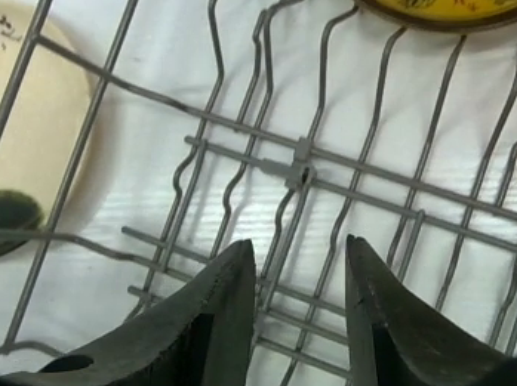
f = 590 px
Sorting the image centre and the dish rack at pixel 443,187 by x ascending, which comes first, the centre or the object?
the centre
Is a rightward sweep from the image centre the one that risks meeting the dish rack at pixel 443,187?
yes
